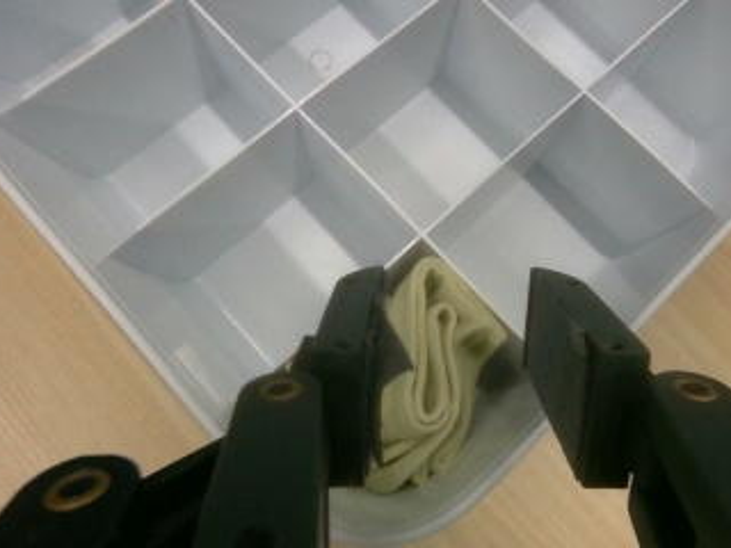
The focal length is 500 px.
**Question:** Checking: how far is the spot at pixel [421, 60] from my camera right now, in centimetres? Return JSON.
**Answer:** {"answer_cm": 20.2}

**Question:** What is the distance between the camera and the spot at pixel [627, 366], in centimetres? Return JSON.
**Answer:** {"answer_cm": 6.8}

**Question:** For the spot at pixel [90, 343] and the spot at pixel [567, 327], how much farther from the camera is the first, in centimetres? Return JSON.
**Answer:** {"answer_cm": 13.3}

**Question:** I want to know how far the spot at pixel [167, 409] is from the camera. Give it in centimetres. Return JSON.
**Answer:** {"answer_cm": 20.4}

